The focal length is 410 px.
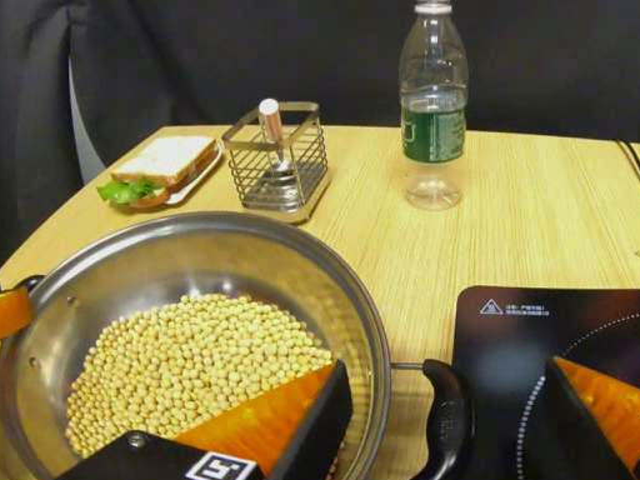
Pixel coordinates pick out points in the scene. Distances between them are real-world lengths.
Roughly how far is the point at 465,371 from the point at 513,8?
0.517 meters

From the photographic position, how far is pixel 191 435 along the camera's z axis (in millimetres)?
104

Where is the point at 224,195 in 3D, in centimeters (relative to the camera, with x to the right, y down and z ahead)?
(-11.4, -5.5, 45.9)

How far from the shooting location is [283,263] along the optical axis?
0.277 meters

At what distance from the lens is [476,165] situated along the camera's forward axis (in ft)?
1.462

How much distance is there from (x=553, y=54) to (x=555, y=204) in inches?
10.96

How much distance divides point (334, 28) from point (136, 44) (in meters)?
0.362

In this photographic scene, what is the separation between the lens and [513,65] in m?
0.468

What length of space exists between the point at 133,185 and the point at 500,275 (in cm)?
41.3

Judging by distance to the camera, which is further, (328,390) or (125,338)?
(125,338)

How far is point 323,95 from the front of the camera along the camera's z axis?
0.611 meters

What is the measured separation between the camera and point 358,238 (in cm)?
37.8

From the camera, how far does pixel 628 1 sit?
1.073ft

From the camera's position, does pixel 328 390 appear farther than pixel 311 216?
No

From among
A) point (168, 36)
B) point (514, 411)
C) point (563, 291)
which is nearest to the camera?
point (514, 411)

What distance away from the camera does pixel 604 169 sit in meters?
0.383

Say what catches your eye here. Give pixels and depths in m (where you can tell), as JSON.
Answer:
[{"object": "water bottle", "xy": [433, 114]}, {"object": "induction cooktop", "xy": [638, 339], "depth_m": 0.173}, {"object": "wire basket", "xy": [278, 158]}]

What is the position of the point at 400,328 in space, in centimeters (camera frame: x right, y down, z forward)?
(5.5, 7.3, 28.2)
